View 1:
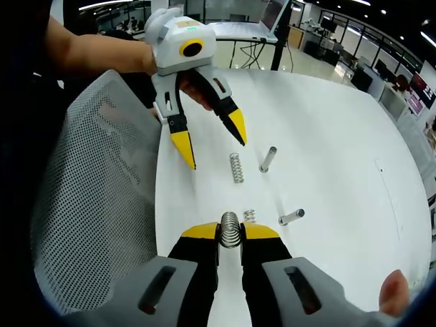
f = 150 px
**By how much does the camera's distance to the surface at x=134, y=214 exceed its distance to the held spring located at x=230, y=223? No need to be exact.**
4 inches

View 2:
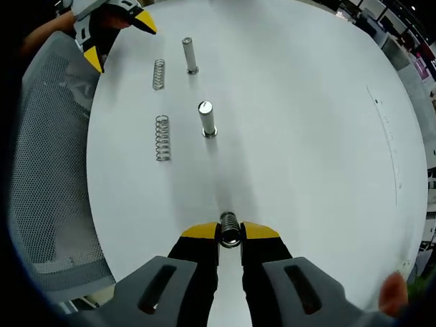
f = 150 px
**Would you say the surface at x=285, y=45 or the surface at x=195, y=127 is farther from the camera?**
the surface at x=285, y=45

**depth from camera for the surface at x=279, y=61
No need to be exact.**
7 inches

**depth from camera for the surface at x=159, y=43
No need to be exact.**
8 inches

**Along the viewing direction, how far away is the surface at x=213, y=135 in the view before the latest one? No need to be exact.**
12 inches

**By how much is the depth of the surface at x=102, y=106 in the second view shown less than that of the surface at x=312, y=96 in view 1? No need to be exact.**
9 inches

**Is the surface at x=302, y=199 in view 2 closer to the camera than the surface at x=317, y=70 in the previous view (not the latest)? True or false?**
true

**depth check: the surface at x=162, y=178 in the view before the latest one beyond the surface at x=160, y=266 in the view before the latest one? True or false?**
true

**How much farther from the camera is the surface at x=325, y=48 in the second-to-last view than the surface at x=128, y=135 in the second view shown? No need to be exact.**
96 inches

